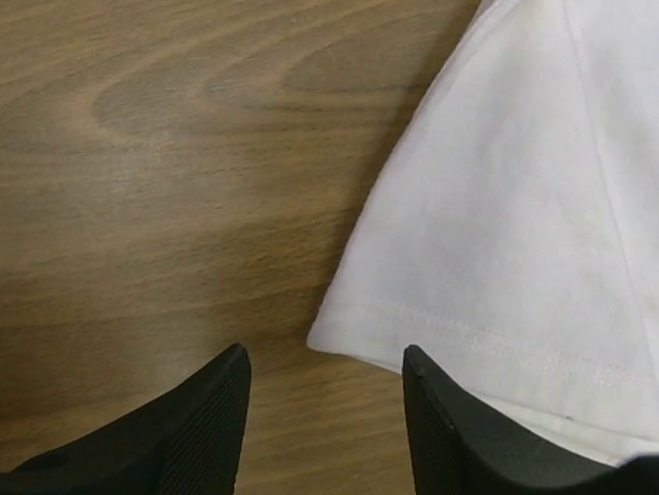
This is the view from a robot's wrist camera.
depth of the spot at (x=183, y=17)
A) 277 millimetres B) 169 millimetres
B
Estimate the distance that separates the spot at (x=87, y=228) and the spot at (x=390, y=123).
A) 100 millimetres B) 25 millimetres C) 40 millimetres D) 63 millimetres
A
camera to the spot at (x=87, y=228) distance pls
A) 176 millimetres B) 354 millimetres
A
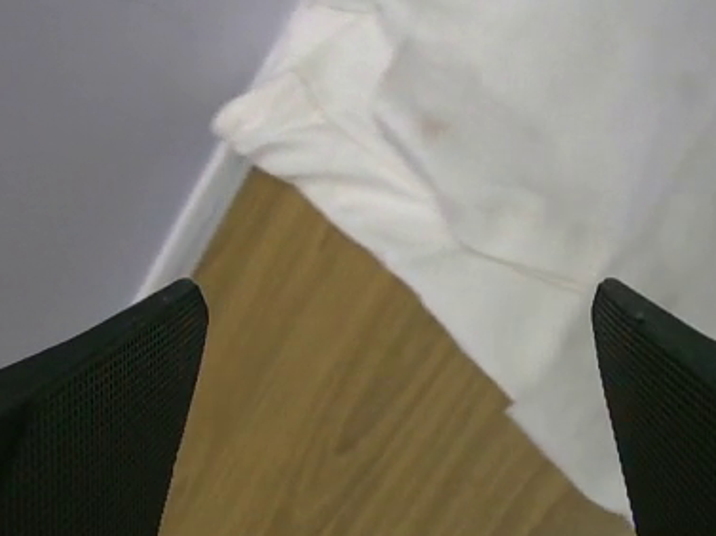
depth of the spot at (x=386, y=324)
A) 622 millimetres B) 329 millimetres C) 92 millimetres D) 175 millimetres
B
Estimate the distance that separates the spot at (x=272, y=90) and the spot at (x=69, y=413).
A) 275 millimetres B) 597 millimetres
A
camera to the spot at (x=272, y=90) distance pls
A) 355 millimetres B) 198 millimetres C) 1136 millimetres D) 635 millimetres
A
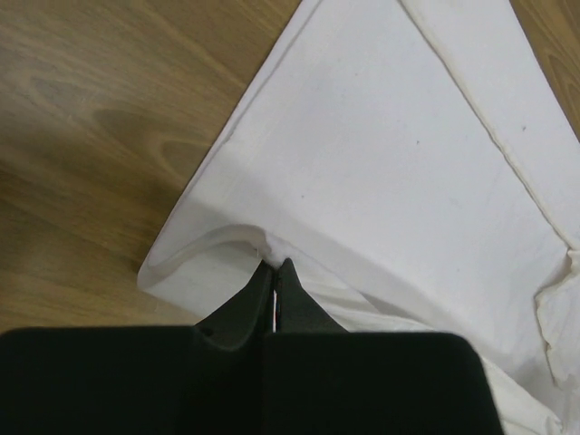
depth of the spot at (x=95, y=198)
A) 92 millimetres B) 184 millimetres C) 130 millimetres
B
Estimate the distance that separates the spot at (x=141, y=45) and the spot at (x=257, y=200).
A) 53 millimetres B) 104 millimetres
B
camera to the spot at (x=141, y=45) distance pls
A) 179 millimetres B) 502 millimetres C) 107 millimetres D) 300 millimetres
A
